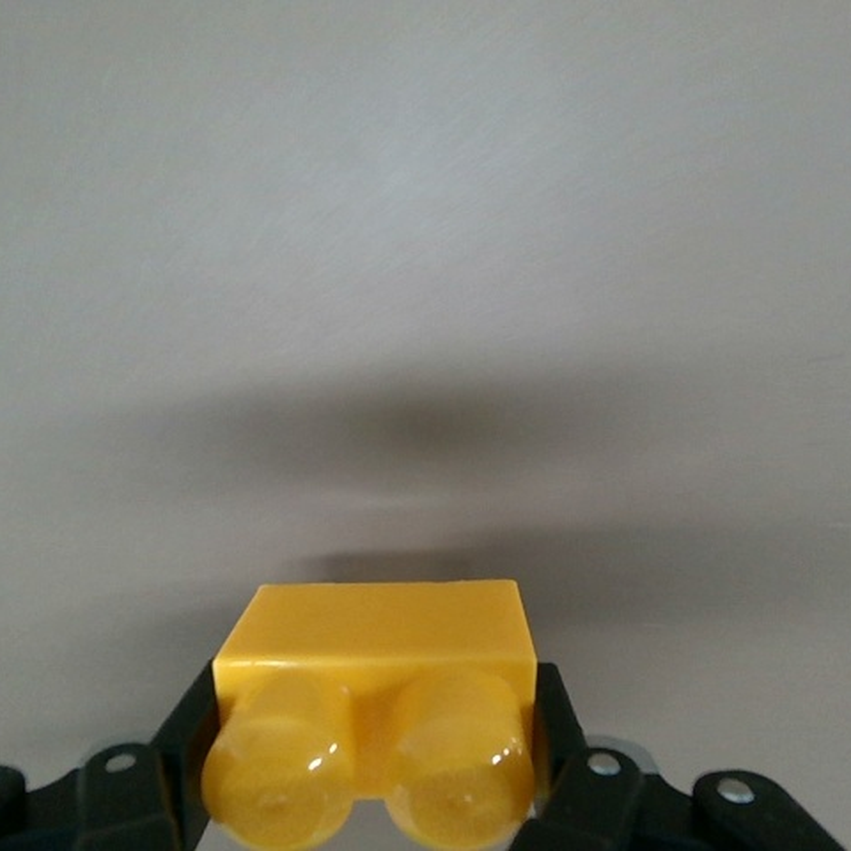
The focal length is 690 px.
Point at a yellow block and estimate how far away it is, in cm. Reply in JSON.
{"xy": [387, 690], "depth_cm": 13.1}
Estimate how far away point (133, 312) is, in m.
0.191
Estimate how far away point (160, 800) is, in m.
0.101
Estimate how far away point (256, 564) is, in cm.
20.6
